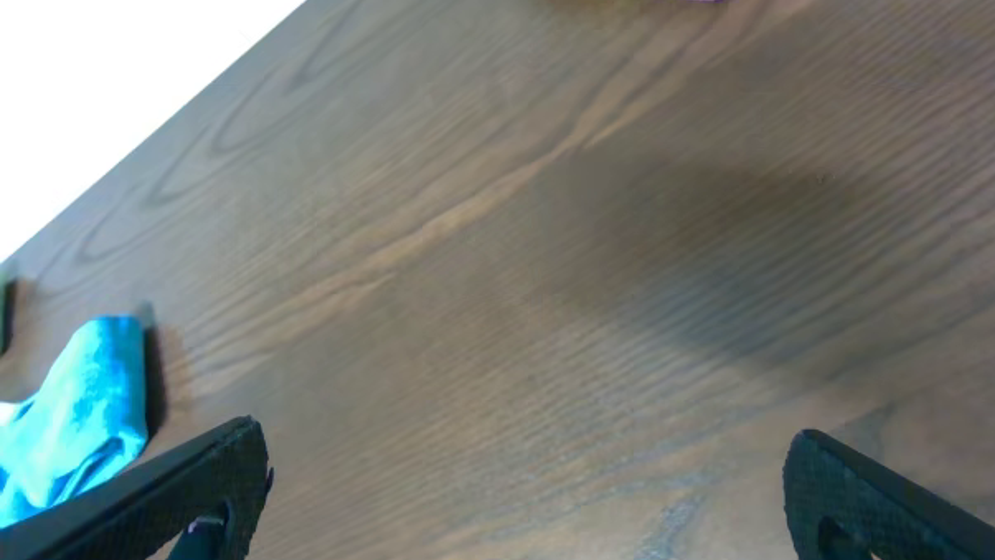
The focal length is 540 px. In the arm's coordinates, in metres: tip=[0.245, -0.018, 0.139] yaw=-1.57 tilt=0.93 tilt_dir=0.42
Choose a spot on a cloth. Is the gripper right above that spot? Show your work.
Cloth: pixel (75, 430)
Where the gripper would land: (699, 484)
Gap right in the image ~ -0.415 m
Gap up in the image ~ 0.032 m
Image right, in the arm's axes = (cos(yaw), sin(yaw)) = (cos(-1.57), sin(-1.57)) = (0.001, -1.000)
Image up, in the arm's axes = (-sin(yaw), cos(yaw)) = (1.000, 0.001)
Move = gap right * image right + gap up * image up = -0.415 * (0.001, -1.000) + 0.032 * (1.000, 0.001) = (0.032, 0.415) m
Goal = tip + move = (0.245, -0.018) + (0.032, 0.415) = (0.277, 0.397) m
Distance to move = sqrt(0.032**2 + 0.415**2) = 0.416 m
Lined up (within 0.02 m)? 0.416 >= 0.02, so no
